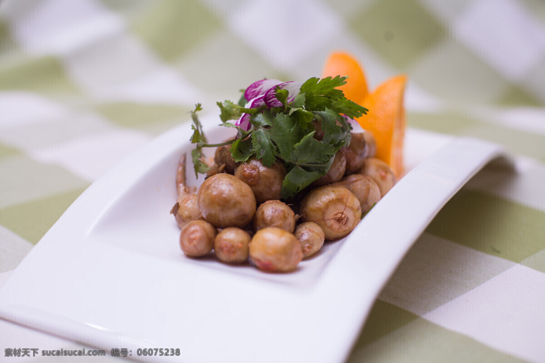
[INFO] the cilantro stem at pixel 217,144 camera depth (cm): 33
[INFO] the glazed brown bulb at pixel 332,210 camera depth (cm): 32
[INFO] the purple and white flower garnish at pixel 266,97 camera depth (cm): 33
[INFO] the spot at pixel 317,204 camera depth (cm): 32
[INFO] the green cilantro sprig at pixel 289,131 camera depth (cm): 32
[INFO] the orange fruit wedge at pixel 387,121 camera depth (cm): 40
